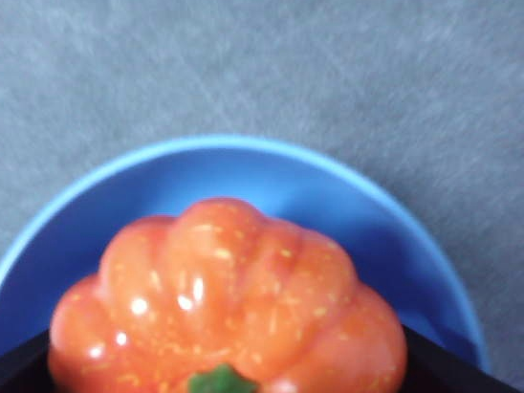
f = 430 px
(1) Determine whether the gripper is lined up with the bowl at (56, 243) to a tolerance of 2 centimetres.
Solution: No
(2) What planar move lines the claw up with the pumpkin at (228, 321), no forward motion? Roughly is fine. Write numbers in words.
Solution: Left: zero centimetres; up: three centimetres
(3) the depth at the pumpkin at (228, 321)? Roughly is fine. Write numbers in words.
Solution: Eight centimetres
